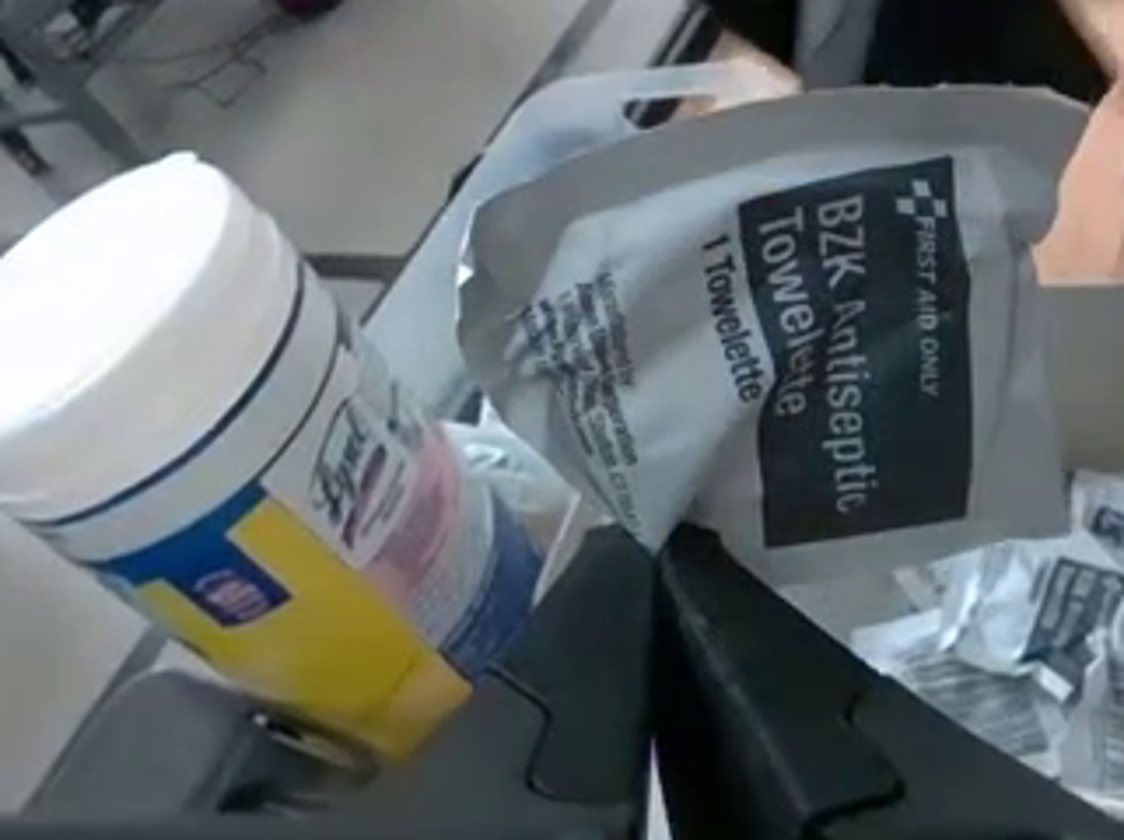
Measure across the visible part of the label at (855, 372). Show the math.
Actual size ≈ 3.2 cm
Edge pixels: (823, 185), (883, 530)
Size in pixels = √((883 - 823)² + (530 - 185)²) = 350 px
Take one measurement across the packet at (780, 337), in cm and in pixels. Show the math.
Actual size ≈ 5.2 cm
Edge pixels: (460, 337), (1041, 337)
Size in pixels = 1041 - 460 = 581 px
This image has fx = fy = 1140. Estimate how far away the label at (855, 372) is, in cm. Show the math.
Distance from the camera = focal length · actual size / size in pixels = 1140 · 3.2 / 350 = 10.4 cm
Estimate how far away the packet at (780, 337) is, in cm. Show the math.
Distance from the camera = focal length · actual size / size in pixels = 1140 · 5.2 / 581 = 10.2 cm
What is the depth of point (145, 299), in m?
0.273
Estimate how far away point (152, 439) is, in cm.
27.3
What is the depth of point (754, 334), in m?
0.098
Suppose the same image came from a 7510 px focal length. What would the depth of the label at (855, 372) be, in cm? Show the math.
Distance from the camera = focal length · actual size / size in pixels = 7510 · 3.2 / 350 = 68.7 cm
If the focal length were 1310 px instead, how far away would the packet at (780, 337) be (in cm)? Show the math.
Distance from the camera = focal length · actual size / size in pixels = 1310 · 5.2 / 581 = 11.7 cm
